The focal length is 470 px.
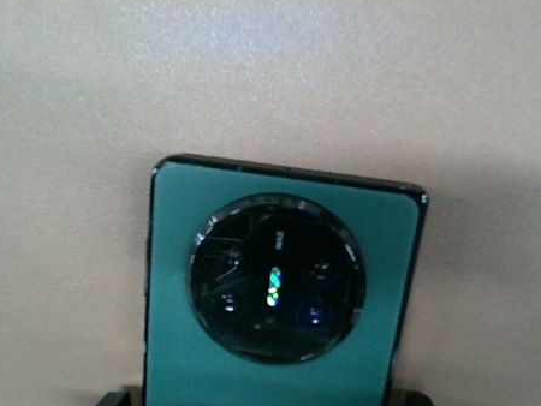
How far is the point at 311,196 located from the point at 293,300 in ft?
0.090

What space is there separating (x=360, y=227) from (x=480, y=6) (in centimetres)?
6.3

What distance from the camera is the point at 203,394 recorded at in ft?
0.432

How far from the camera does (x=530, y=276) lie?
0.411 feet

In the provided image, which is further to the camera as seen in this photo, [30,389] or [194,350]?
[30,389]

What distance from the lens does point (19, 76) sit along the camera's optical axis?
13.4 cm

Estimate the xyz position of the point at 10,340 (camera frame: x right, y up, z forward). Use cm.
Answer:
(-8.3, -4.4, 15.0)

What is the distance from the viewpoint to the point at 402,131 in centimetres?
12.3

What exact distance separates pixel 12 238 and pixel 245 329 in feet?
0.253

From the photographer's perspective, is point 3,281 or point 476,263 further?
point 3,281

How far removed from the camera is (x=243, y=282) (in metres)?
0.120

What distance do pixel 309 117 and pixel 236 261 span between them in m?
0.043

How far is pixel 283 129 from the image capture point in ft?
0.417

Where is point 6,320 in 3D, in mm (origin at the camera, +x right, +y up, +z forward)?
(-83, -37, 149)

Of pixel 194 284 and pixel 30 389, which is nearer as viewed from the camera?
pixel 194 284

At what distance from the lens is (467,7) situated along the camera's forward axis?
0.380ft

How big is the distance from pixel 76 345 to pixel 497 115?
0.141m

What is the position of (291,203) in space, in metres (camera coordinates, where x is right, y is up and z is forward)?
(0.005, 0.000, 0.117)

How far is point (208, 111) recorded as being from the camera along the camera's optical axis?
0.129 meters

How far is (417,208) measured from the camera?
116 mm

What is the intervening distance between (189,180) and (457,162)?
7.1 centimetres
